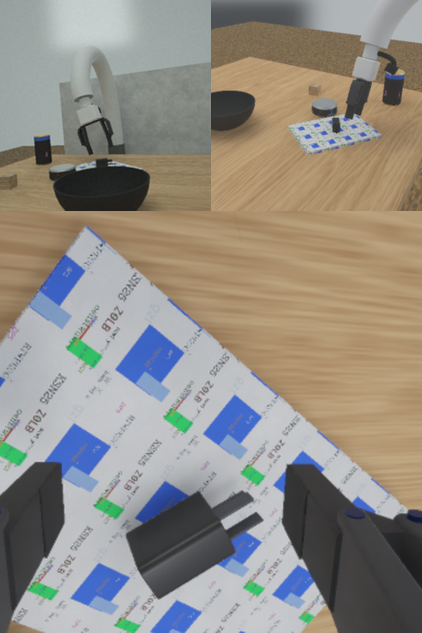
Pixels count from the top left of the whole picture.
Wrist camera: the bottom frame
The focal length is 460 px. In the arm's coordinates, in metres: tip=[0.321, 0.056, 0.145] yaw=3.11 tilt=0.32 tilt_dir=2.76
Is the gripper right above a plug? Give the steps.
Plug: at (186, 541)
Spot straight below the gripper: (141, 440)
Error right in the image ≈ 0.013 m
Error up in the image ≈ -0.036 m
Image right, in the arm's axes = (cos(yaw), sin(yaw)) = (cos(3.11), sin(3.11)) = (-1.000, 0.032)
Image up, in the arm's axes = (-sin(yaw), cos(yaw)) = (-0.032, -1.000)
Move = error right × image right + error up × image up = 0.013 × (-1.000, 0.032) + (-0.036) × (-0.032, -1.000) = (-0.012, 0.036) m
New position = tip + move = (0.321, 0.056) + (-0.012, 0.036) = (0.309, 0.092) m
Distance to move = √((-0.012)² + 0.036²) = 0.038 m
Lined up (within 0.02 m)? 0.038 ≥ 0.02, so no
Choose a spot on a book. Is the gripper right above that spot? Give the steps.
Book: at (129, 463)
Spot straight below the gripper: (141, 440)
Error right in the image ≈ -0.006 m
Error up in the image ≈ -0.011 m
Image right, in the arm's axes = (cos(yaw), sin(yaw)) = (cos(3.11), sin(3.11)) = (-1.000, 0.032)
Image up, in the arm's axes = (-sin(yaw), cos(yaw)) = (-0.032, -1.000)
Move = error right × image right + error up × image up = -0.006 × (-1.000, 0.032) + (-0.011) × (-0.032, -1.000) = (0.006, 0.011) m
New position = tip + move = (0.321, 0.056) + (0.006, 0.011) = (0.327, 0.067) m
Distance to move = √(0.006² + 0.011²) = 0.013 m
Lined up (within 0.02 m)? 0.013 < 0.02, so yes
